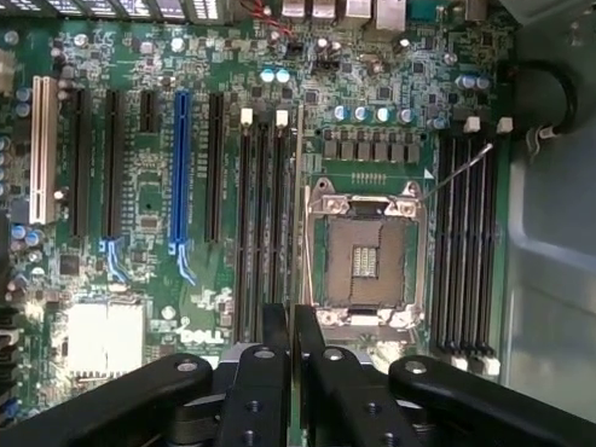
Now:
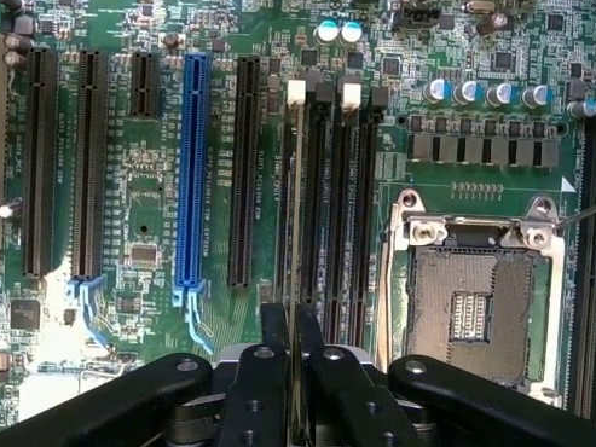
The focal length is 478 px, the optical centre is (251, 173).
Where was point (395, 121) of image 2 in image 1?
[314, 133]
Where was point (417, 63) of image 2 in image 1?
[328, 95]
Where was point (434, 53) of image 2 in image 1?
[339, 88]
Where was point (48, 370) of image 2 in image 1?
[86, 301]
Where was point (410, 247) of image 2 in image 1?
[324, 216]
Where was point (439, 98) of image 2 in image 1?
[341, 118]
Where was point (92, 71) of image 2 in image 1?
[115, 103]
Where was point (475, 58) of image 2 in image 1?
[366, 91]
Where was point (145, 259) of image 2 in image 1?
[150, 226]
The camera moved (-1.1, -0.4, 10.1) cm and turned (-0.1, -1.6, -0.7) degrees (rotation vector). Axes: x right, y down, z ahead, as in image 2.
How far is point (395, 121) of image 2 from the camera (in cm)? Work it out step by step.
In image 1: (314, 133)
Lens distortion: small
With the camera's turn undone = (314, 133) rotated by (0.1, 1.6, 0.7) degrees = (328, 133)
Disparity in x = 328 − 395 = -67 px
Pixels from centre = 328 − 251 = 77 px
Depth = (focal length × move right − pixels from centre × move ahead) / disparity = (478 × (-1.1) − 77 × 10.1) / (-67) = (-525.8 − 777.7) / (-67) = -1303.5 / (-67) = 19.5 cm
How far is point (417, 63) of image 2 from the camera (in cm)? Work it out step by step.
In image 1: (328, 95)
Lens distortion: small
With the camera's turn undone = (328, 95) rotated by (0.1, 1.6, 0.7) degrees = (343, 95)
Disparity in x = 343 − 417 = -74 px
Pixels from centre = 343 − 251 = 92 px
Depth = (focal length × move right − pixels from centre × move ahead) / disparity = (478 × (-1.1) − 92 × 10.1) / (-74) = (-525.8 − 929.2) / (-74) = -1455 / (-74) = 19.7 cm
